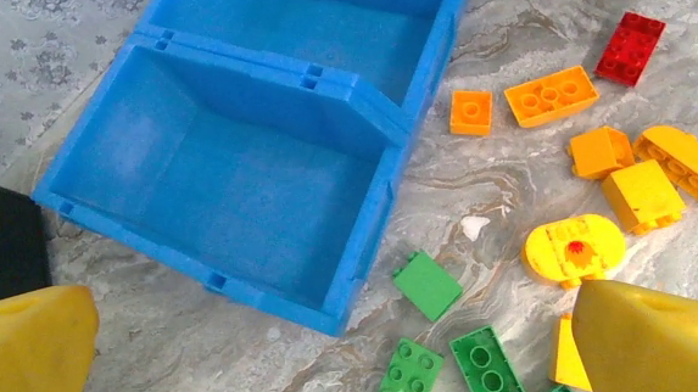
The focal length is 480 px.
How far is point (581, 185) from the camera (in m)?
0.366
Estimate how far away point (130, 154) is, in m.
0.419
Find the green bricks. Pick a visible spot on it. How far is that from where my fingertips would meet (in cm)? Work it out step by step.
Where the fingertips would meet: at (332, 310), depth: about 9.3 cm
Green bricks: at (483, 368), depth: about 32.0 cm
Forward = object depth - fingertip depth = 32.0 - 9.3 = 22.7 cm
Right of the fingertips: about 10.6 cm
Down from the fingertips: about 12.6 cm
Total distance = sqrt(forward^2 + right^2 + down^2) = sqrt(22.7^2 + 10.6^2 + 12.6^2) = 28.0 cm
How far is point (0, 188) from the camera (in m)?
0.433
